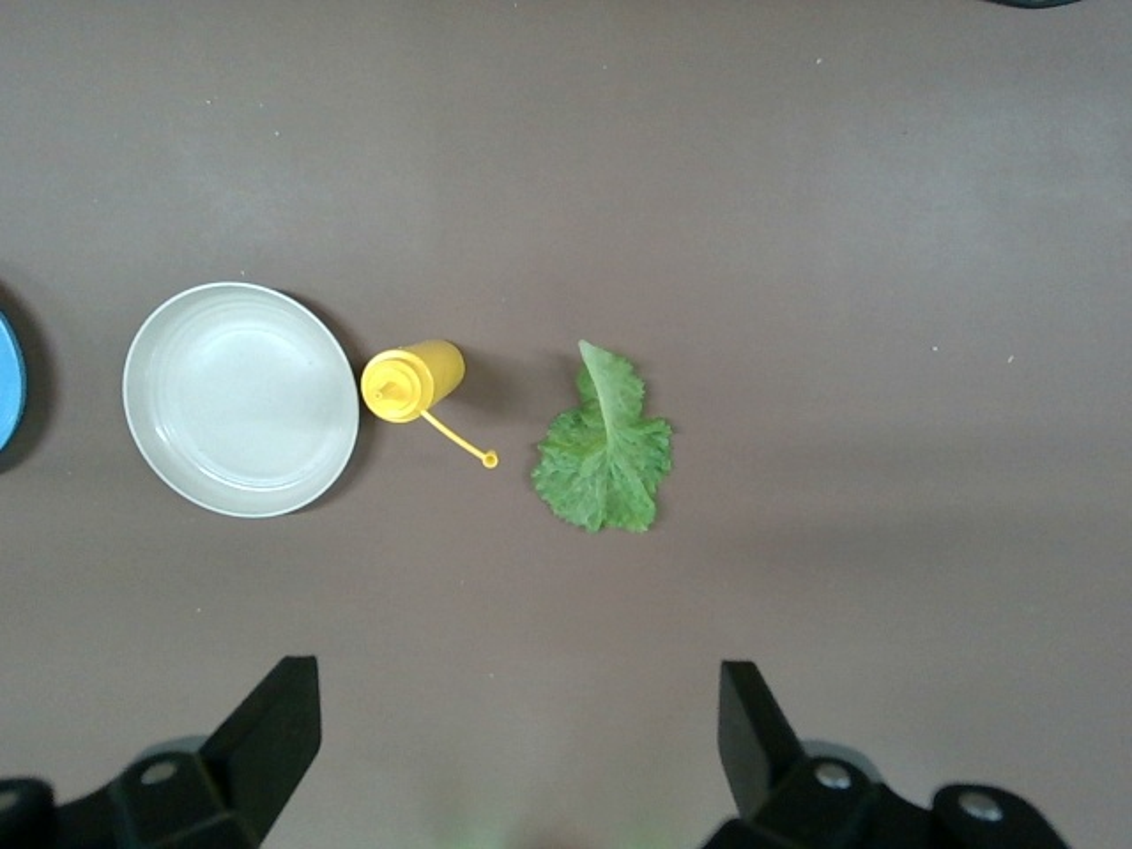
Pushing the yellow squeeze bottle at x=413, y=381 away from the green lettuce leaf: left or right, camera view?
(A) left
(B) right
Answer: (A) left
When the wrist drifts right in the image from above the yellow squeeze bottle at x=413, y=381, is it going toward or away from the green lettuce leaf?
(A) toward
(B) away from
Answer: (A) toward
Someone facing the camera is told to glance toward the beige plate at x=241, y=400. With 12 o'clock straight ahead, should they glance nearer 3 o'clock or 9 o'clock?
(A) 3 o'clock
(B) 9 o'clock
Answer: (A) 3 o'clock
If the beige plate at x=241, y=400 is the target, which direction of camera turn would correct the aim, right or left?
(A) left
(B) right
Answer: (A) left
